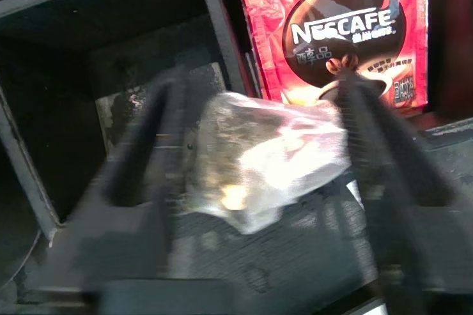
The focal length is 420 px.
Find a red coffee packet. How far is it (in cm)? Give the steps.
Location: (337, 16)
Edges: (250, 25), (426, 28)
Size in pixels = sqrt((426 - 250)^2 + (28 - 25)^2) = 176 px
Actual size ≈ 6.5 cm
Distance = focal length * actual size / size in pixels = 420 * 6.5 / 176 = 15.5 cm
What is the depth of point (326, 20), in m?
0.152
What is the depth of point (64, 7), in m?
0.139
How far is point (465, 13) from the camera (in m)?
0.134
